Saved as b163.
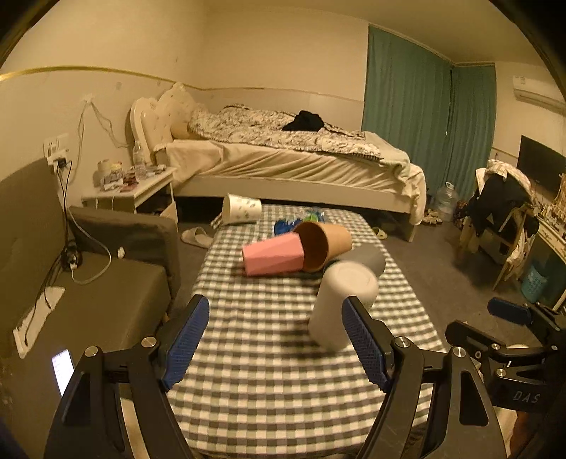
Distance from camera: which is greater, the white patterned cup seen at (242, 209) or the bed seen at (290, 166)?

bed

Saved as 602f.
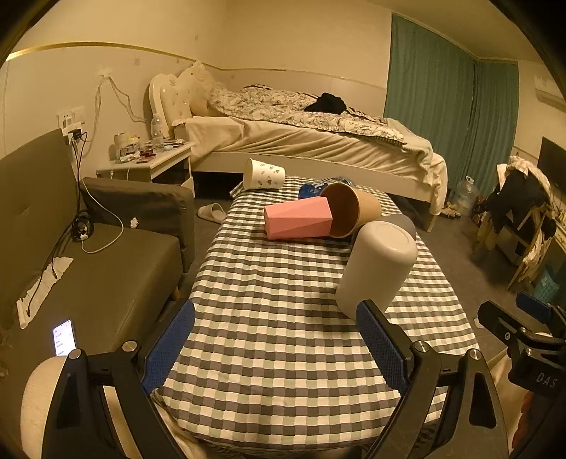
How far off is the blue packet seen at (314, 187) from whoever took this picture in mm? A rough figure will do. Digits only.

369

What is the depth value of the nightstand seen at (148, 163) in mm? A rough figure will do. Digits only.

811

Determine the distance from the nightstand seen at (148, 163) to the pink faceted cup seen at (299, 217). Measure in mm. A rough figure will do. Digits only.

840

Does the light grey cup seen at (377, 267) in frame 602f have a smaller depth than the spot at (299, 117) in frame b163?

Yep.

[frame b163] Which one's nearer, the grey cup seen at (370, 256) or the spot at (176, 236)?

grey cup seen at (370, 256)

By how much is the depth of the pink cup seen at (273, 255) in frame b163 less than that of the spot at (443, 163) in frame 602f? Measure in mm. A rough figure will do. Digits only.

787

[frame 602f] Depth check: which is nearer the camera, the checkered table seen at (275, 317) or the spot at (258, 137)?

checkered table seen at (275, 317)

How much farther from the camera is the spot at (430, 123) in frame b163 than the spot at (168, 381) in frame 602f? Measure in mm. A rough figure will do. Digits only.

2171

